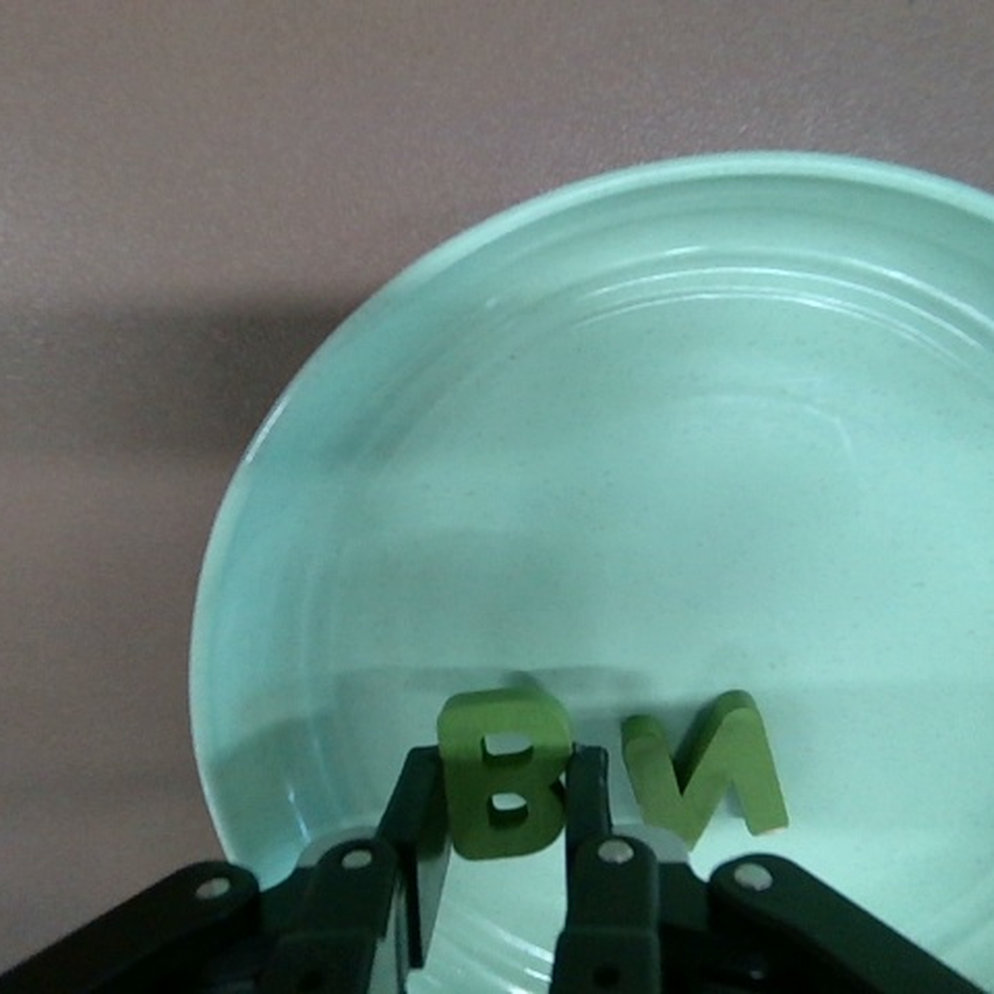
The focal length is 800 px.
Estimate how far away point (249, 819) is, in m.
0.156
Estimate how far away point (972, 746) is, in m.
0.164
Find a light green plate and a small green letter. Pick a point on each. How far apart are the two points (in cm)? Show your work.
Light green plate: at (812, 433), depth ≈ 15.1 cm
Small green letter: at (504, 740), depth ≈ 15.6 cm
Gap in the image plane ≈ 8.3 cm
Depth gap = 15.6 − 15.1 = 0.5 cm
Distance = √(gap in the image plane² + depth gap²) = √(8.3² + 0.5²) = 8.3 cm
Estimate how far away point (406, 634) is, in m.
0.161
